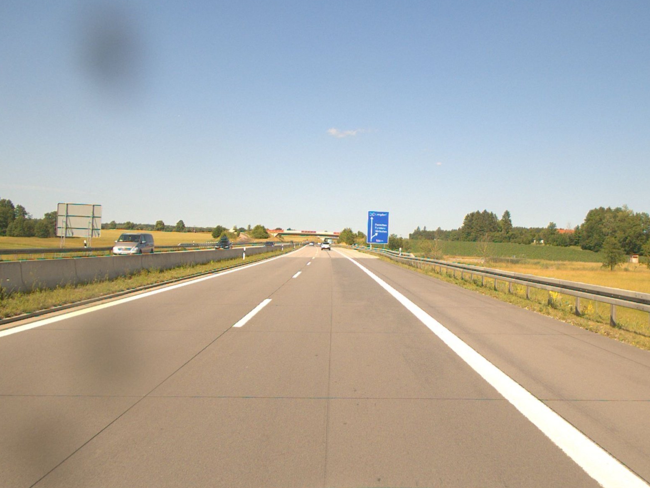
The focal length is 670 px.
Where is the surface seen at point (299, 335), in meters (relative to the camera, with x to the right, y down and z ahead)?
(-0.42, 1.45, 11.27)

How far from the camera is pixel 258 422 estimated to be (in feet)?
19.2

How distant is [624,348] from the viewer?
9884 millimetres

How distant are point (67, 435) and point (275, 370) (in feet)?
9.92

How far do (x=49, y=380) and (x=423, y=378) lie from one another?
13.7ft

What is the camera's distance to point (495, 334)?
1140 cm

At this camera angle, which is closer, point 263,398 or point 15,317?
point 263,398

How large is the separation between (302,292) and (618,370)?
13.4 metres

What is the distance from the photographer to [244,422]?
19.1 ft

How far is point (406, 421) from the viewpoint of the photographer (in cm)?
585

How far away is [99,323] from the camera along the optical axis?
505 inches

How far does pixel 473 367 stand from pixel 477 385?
2.48 ft

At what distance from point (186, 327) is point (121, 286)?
31.4 feet

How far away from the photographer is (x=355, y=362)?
8679 mm

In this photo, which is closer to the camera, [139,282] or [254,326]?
[254,326]

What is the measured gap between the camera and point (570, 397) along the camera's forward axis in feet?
22.1

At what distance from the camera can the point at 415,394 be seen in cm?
689

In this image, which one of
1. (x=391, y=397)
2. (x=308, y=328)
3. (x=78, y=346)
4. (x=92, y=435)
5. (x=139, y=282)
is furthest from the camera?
(x=139, y=282)

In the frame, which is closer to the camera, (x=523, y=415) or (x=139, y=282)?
(x=523, y=415)

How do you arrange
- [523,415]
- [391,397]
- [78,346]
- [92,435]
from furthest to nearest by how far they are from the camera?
[78,346] → [391,397] → [523,415] → [92,435]

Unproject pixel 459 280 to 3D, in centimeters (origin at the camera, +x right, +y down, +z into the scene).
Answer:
(539, 138, 2662)

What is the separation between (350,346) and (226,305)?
7.03 metres

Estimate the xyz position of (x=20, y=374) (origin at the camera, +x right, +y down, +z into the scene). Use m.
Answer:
(-3.52, 1.44, 7.94)
